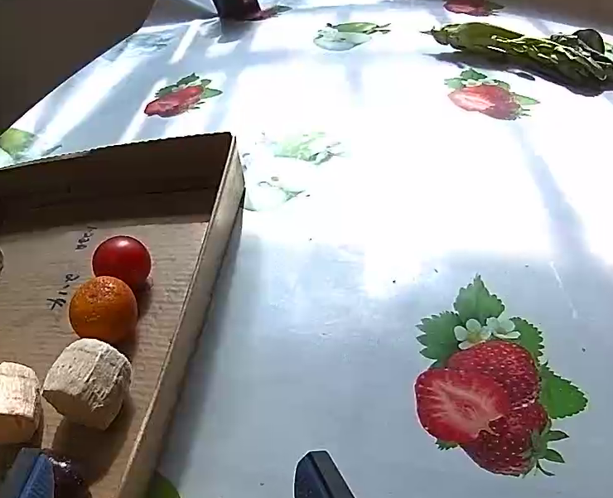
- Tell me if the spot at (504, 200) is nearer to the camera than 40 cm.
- Yes
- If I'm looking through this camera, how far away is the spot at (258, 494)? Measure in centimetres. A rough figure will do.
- 17 cm
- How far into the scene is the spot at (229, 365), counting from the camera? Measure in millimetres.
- 215 mm
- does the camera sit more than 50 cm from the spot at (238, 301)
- No
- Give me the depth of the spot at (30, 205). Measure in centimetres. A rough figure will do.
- 34 cm
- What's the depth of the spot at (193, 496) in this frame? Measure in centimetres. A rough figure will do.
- 17 cm
